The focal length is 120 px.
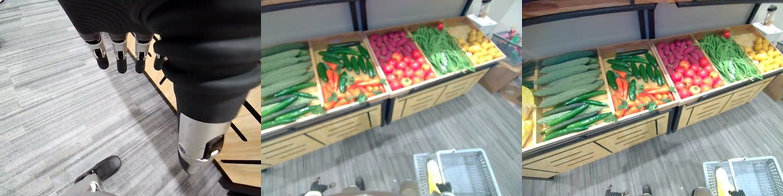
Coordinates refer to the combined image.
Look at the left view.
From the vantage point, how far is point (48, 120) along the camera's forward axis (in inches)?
22.31

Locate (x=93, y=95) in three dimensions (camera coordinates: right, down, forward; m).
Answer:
(-0.219, -0.034, 0.660)

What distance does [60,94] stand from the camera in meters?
0.626

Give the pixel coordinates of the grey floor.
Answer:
[49,102]

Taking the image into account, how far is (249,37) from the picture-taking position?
0.045 meters

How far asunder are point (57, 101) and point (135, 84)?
0.425m

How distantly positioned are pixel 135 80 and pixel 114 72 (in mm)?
140

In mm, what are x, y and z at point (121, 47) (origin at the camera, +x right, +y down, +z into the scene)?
(-14, -64, 145)

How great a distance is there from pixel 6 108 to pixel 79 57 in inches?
16.90

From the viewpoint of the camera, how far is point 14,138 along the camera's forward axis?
1.688ft

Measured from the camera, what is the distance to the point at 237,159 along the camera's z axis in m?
0.465

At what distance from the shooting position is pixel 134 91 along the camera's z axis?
719 millimetres

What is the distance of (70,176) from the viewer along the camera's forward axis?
0.500 m

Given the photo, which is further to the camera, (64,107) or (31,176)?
(64,107)

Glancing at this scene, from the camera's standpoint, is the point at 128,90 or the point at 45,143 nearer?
the point at 45,143

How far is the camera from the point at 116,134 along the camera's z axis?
598 millimetres

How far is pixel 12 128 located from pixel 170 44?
28.75 inches

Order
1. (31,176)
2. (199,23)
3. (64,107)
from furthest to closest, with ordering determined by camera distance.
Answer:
(64,107)
(31,176)
(199,23)
